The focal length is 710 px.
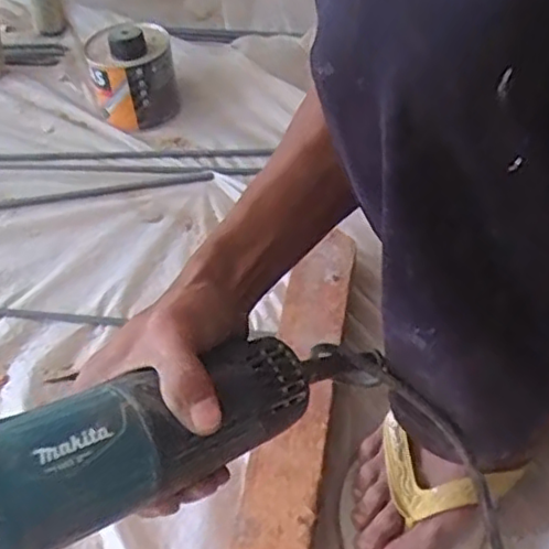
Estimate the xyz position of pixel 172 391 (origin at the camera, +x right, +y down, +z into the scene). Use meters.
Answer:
(-0.046, 0.053, 0.319)

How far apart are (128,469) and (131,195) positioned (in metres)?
0.505

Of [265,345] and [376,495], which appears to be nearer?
[265,345]

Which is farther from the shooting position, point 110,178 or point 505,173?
point 110,178

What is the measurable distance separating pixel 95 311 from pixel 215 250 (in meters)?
0.296

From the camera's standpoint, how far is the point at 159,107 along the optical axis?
843 mm

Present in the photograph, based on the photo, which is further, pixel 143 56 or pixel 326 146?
pixel 143 56

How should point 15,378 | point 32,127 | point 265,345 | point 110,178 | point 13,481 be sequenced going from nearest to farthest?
point 13,481
point 265,345
point 15,378
point 110,178
point 32,127

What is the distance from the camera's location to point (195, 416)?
31.8 centimetres

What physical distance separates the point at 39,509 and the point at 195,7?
91.7cm

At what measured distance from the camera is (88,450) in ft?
0.969

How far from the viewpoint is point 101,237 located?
0.720 meters

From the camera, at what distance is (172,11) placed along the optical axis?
1059 millimetres

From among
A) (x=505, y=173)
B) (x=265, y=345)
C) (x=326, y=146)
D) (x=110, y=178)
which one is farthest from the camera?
(x=110, y=178)

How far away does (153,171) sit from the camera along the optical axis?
0.795 metres

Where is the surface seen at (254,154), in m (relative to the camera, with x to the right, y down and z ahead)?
(-0.023, -0.134, 0.798)

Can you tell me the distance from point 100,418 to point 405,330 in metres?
0.140

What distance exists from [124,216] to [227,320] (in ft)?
1.304

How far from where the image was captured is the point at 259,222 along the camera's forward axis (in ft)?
1.357

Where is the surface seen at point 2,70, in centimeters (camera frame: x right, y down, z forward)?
(-37.2, -28.0, 96.3)

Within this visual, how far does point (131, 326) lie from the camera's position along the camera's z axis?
362 mm

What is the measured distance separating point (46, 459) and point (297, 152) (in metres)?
0.237

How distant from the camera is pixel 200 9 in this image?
3.425 feet
